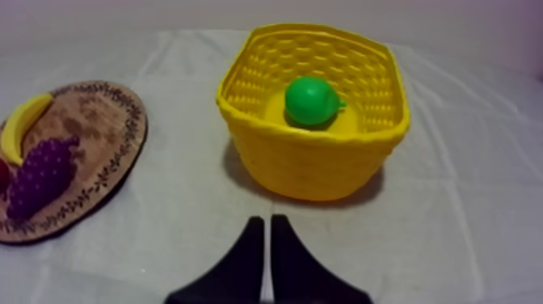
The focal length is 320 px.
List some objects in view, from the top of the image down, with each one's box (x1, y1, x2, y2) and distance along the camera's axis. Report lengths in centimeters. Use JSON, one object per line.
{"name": "yellow basket", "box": [217, 24, 410, 201], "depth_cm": 27.2}
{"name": "brown round placemat", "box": [0, 81, 147, 243], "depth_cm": 39.2}
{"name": "yellow toy banana", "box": [0, 94, 53, 166], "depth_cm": 36.1}
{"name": "purple toy grapes", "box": [6, 136, 79, 220], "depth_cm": 27.9}

